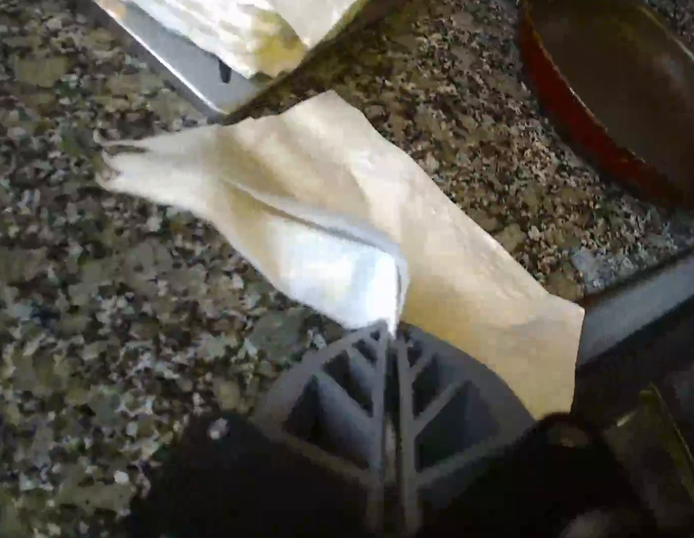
estimated depth of the napkin at pixel (381, 206) (inches): 8.0
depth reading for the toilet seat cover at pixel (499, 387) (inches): Toilet seat cover not found
